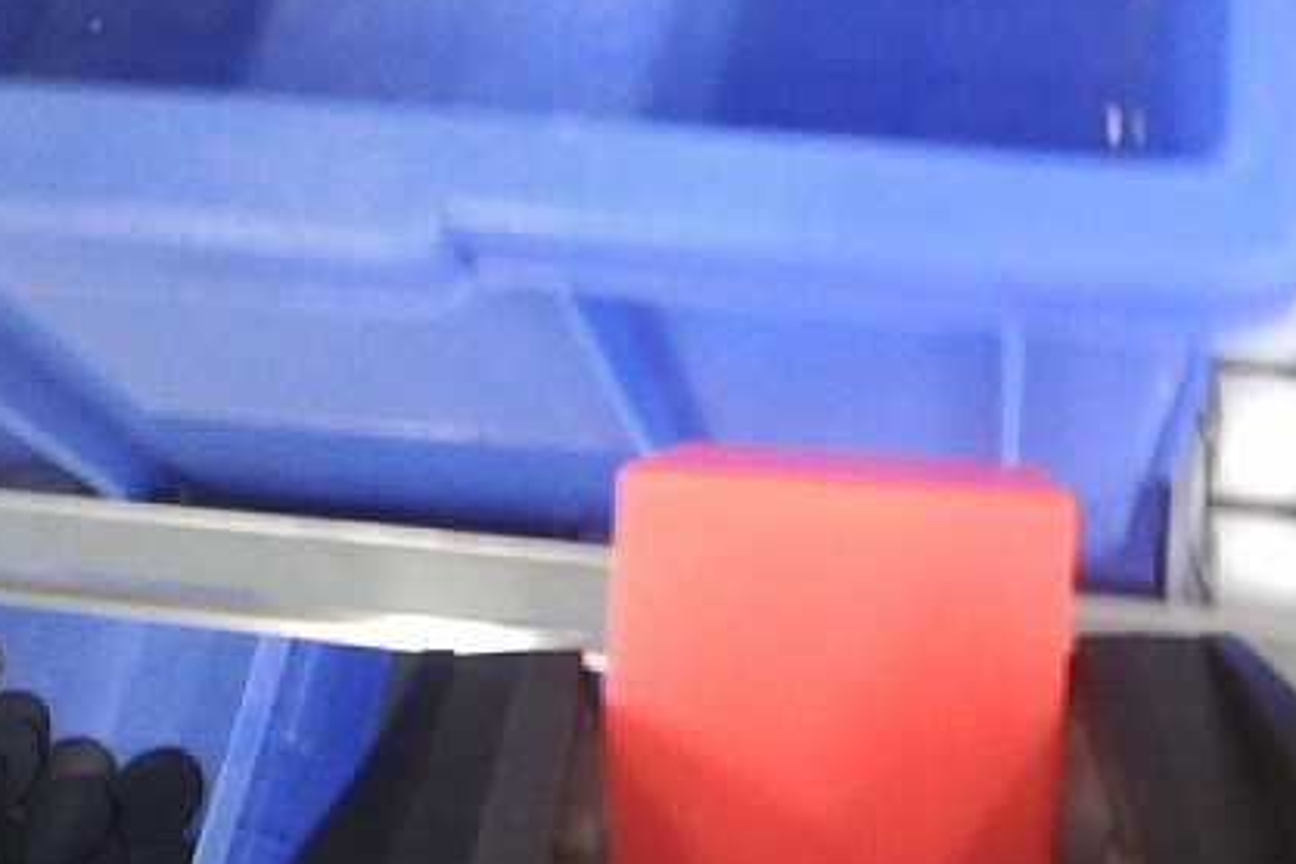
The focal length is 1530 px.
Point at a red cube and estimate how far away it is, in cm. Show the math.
Position in the image: (837, 697)
Edge pixels: (605, 688), (1067, 719)
Size in pixels = √((1067 - 605)² + (719 - 688)²) = 463 px
Real size ≈ 3.3 cm
Depth = focal length · real size / size in pixels = 1530 · 3.3 / 463 = 10.9 cm
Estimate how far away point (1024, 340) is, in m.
0.234
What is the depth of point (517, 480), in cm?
33.2
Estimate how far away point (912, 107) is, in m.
0.407
